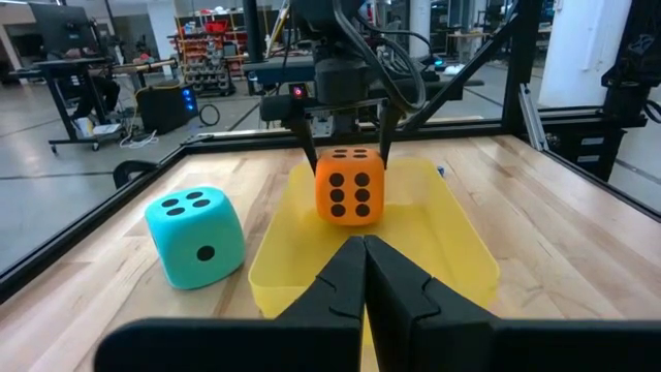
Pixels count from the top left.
Project the fingertip-to-orange die vector onto the approach axis: how long is it?
A: 6.0 inches
B: 10.7 inches
B
Project the fingertip-to-yellow tray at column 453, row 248 vector onto the approach axis: how long is it?
A: 3.8 inches
B: 8.1 inches
C: 1.8 inches
D: 17.1 inches
B
How should I move, left or right, to get my gripper in line with the yellow tray?
A: left
B: right
B
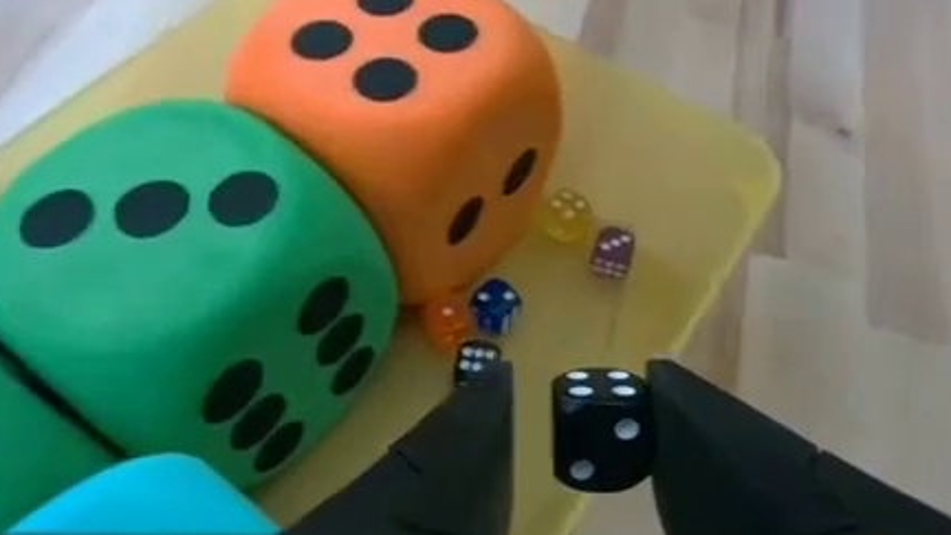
Project the fingertip-to-orange die at column 395, row 80 vector onto the approach axis: how long is it?
A: 2.4 inches
B: 6.5 inches
C: 4.0 inches
C
Project the fingertip-to-yellow tray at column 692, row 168 vector onto the approach axis: how long is it?
A: 12.8 inches
B: 5.2 inches
C: 8.1 inches
B
How should I move, left or right, to get my gripper in line with the teal die at column 139, row 505?
A: right
B: left
B
